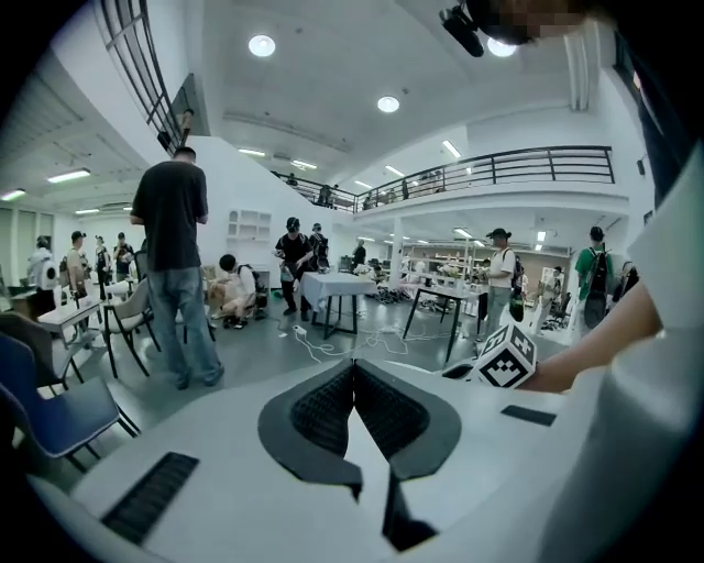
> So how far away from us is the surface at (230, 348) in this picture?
1.517 m
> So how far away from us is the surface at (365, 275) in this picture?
2.108 m
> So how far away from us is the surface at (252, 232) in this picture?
3.467 m
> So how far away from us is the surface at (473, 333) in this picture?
2.459 m
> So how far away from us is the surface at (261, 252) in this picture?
3.659 m
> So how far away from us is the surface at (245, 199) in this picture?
3.255 m
